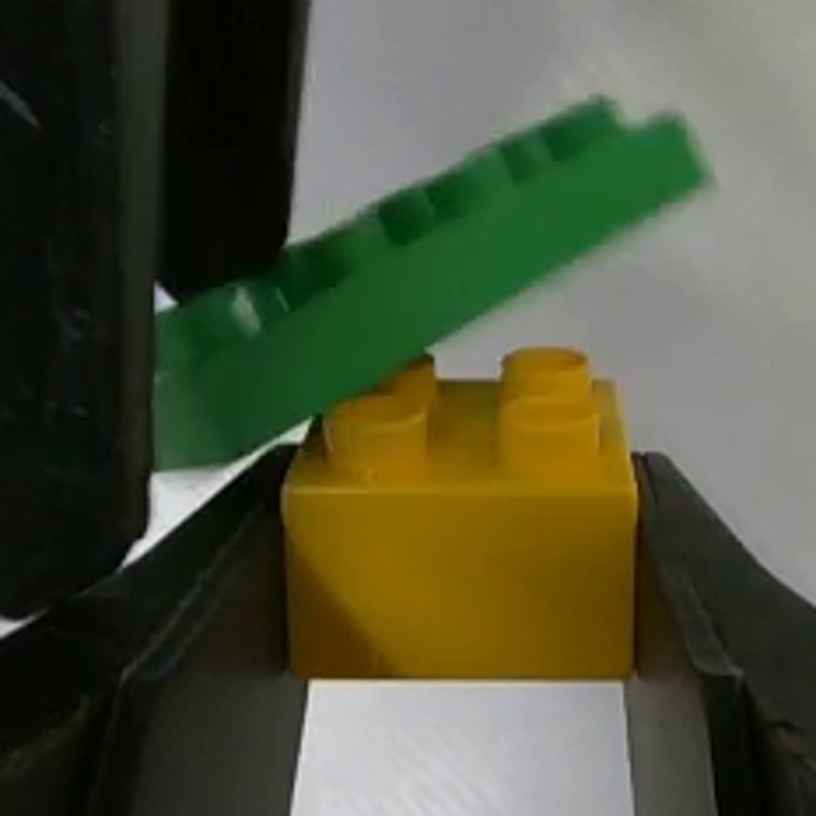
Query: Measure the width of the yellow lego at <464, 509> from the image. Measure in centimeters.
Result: approximately 3.0 cm
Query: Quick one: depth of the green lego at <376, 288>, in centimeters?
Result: approximately 12.6 cm
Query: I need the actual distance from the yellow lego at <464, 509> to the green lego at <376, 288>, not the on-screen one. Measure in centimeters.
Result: approximately 2.2 cm
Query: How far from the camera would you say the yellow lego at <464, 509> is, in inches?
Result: approximately 4.6 in
